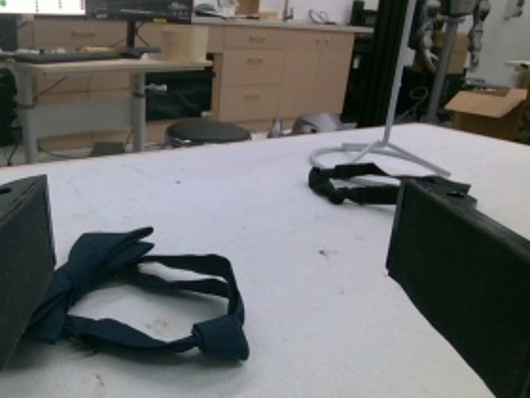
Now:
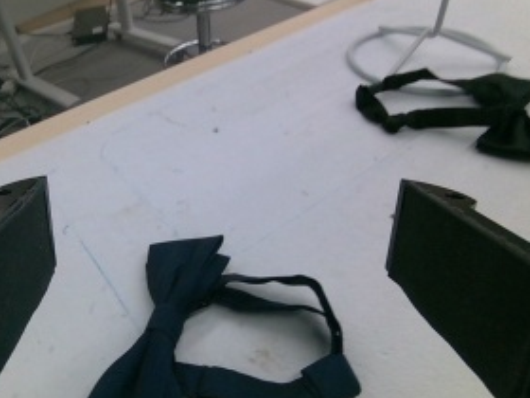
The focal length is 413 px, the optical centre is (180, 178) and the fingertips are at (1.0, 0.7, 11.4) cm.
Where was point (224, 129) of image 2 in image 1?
[185, 182]
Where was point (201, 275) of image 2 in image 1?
[119, 251]
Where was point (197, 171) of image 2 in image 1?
[150, 202]
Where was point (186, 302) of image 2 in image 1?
[94, 268]
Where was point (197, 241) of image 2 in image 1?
[127, 232]
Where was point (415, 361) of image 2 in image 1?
[314, 349]
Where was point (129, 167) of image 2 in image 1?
[90, 191]
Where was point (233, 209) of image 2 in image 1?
[173, 228]
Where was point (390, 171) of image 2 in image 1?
[328, 225]
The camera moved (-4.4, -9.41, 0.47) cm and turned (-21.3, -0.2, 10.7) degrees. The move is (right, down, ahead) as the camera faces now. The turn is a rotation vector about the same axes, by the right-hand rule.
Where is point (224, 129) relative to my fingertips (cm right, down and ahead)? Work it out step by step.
Match in image 1: (185, 182)
Lens distortion: small
With the camera's turn undone = (185, 182) rotated by (21.3, 0.2, -10.7) degrees = (172, 21)
Disparity in y = 21 - 129 = -108 px
Pixels from centre = 21 - 178 = -157 px
Depth = (focal length * move down - pixels from centre * move ahead) / disparity = (413 * (-9.41) - (-157) * 0.47) / (-108) = (-3886.33 - (-73.79)) / (-108) = -3812.54 / (-108) = 35.3 cm
Right of the camera = (x - centre x) * depth / focal length = (224 - 180) * 35.3 / 413 = 3.8 cm
Down from the camera = (y - centre y) * depth / focal length = (129 - 178) * 35.3 / 413 = -4.2 cm
From the fingertips = (right, down, depth) - fingertips = (3.8, -4.2, 35.3) - (1.0, 0.7, 11.4) = (2.8, -4.9, 23.9) cm
Would the fingertips close on that exact spot? no
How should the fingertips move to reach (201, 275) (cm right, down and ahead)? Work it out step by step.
Match in image 1: (119, 251)
Lens distortion: small
With the camera's turn undone = (119, 251) rotated by (21.3, 0.2, -10.7) degrees = (121, 107)
Disparity in y = 107 - 275 = -168 px
Pixels from centre = 107 - 178 = -71 px
Depth = (focal length * move down - pixels from centre * move ahead) / disparity = (413 * (-9.41) - (-71) * 0.47) / (-168) = (-3886.33 - (-33.37)) / (-168) = -3852.96 / (-168) = 22.9 cm
Right of the camera = (x - centre x) * depth / focal length = (201 - 180) * 22.9 / 413 = 1.2 cm
Down from the camera = (y - centre y) * depth / focal length = (275 - 178) * 22.9 / 413 = 5.4 cm
From the fingertips = (right, down, depth) - fingertips = (1.2, 5.4, 22.9) - (1.0, 0.7, 11.4) = (0.2, 4.7, 11.5) cm
Would the fingertips close on that exact spot? no
